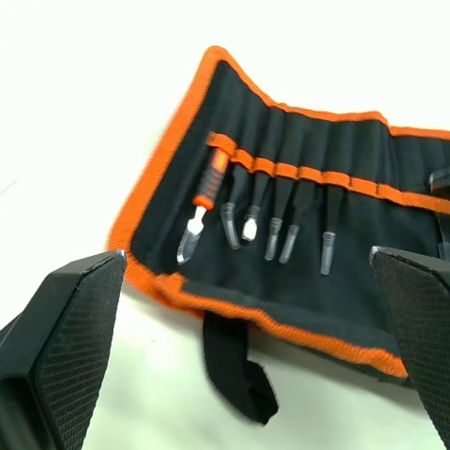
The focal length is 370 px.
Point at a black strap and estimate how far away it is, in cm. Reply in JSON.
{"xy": [236, 369], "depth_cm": 15.5}
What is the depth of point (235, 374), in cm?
15.4
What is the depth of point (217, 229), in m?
0.193
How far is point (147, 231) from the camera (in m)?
0.173
